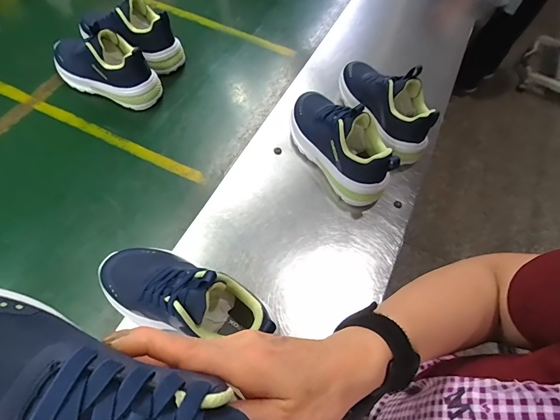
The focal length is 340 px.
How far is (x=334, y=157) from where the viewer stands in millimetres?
470

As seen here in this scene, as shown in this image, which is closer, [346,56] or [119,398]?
[119,398]

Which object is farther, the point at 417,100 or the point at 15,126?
the point at 15,126

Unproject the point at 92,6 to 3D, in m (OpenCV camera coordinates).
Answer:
(-0.546, -0.591, 1.002)

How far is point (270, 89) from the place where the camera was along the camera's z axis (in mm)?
632

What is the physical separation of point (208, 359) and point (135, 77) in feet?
1.643

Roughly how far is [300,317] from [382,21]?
0.941 meters

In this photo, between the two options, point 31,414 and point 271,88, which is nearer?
point 31,414

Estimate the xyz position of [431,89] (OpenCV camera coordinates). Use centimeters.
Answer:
(31.3, -24.8, 71.0)

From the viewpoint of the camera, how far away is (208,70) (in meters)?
0.651

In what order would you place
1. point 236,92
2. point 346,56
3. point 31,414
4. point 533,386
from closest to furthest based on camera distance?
1. point 31,414
2. point 533,386
3. point 236,92
4. point 346,56

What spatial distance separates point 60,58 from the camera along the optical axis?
23.36 inches

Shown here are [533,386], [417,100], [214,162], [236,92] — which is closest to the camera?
[533,386]

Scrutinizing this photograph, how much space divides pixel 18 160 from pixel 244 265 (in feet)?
1.258

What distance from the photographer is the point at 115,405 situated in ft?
0.490

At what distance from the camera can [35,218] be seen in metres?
0.478

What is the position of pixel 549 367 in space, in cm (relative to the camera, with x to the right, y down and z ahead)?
(17.6, 10.3, 22.5)

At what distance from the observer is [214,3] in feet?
2.647

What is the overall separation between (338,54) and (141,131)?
0.811 m

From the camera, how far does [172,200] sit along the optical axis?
0.523m

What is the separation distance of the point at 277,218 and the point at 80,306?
26.5 centimetres

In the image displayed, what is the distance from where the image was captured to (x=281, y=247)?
1.473 feet

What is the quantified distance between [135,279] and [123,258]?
0.120 ft
